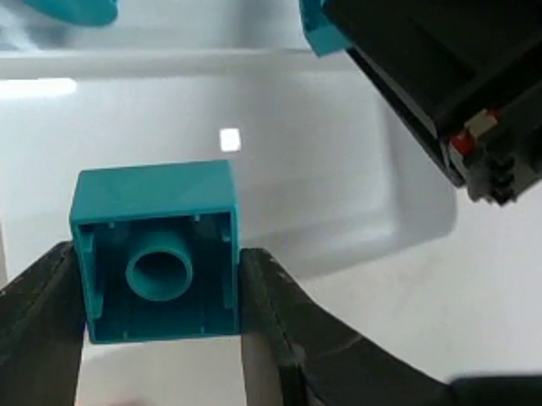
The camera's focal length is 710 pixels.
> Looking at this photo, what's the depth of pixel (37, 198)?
10.5 inches
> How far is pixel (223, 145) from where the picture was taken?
13.1 inches
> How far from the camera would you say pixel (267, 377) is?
3.9 inches
